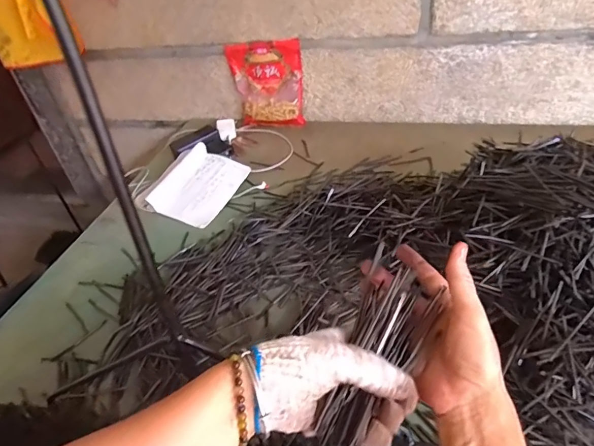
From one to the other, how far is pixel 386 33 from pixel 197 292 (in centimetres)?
78.5

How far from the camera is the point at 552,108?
1.04 meters

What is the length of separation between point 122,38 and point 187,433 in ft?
4.00

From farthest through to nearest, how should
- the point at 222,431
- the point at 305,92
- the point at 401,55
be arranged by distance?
the point at 305,92 > the point at 401,55 > the point at 222,431

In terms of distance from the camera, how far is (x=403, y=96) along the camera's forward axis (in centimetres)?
110.7

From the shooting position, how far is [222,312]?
0.68m

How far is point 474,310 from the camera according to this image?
31.1cm

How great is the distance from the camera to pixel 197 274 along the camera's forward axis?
0.74 metres

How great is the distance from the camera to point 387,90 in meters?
1.11

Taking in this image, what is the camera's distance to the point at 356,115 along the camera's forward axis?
3.854ft

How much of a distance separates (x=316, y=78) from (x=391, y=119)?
0.24m

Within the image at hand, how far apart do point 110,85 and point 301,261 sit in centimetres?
94.4

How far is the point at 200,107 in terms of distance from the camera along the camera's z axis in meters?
1.28

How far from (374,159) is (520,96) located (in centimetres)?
41.6

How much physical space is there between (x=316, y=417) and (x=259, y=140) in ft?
3.01

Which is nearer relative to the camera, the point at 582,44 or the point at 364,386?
the point at 364,386

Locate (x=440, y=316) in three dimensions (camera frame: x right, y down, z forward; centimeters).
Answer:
(12.3, 8.0, 34.9)

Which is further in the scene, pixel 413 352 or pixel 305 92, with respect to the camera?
pixel 305 92

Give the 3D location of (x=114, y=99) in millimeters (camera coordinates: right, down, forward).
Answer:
(-581, -394, 1299)

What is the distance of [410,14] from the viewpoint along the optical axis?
0.98m

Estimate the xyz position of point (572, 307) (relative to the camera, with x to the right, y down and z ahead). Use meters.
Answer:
(0.352, 0.108, 0.521)

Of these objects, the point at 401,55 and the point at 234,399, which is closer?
the point at 234,399

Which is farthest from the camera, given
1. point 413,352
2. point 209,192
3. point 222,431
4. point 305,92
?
point 305,92
